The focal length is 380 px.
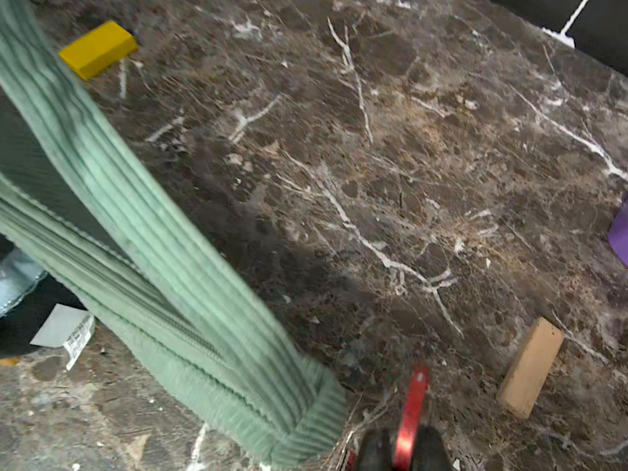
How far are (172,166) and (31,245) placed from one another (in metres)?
0.232

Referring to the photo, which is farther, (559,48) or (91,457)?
(559,48)

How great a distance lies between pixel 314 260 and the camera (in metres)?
0.337

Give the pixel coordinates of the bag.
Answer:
[212,347]

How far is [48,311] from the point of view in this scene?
24.5 cm

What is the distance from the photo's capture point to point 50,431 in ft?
0.996

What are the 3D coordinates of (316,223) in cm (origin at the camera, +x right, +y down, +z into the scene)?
(0.6, -1.0, 35.0)

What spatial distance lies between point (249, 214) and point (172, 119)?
0.123m

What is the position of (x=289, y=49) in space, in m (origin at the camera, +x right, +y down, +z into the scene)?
(-0.023, -0.192, 0.431)

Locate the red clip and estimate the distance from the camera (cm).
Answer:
[415, 403], 9.0 cm

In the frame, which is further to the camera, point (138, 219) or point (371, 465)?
point (138, 219)

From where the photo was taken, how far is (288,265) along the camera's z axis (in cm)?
33.7

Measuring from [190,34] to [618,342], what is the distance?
51.6 cm

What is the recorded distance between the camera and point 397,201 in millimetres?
355

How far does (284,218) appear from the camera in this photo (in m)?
0.354

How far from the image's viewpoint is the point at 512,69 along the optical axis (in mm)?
414

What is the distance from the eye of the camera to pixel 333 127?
390 millimetres

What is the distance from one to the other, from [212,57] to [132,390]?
304mm

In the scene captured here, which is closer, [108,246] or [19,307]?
[108,246]
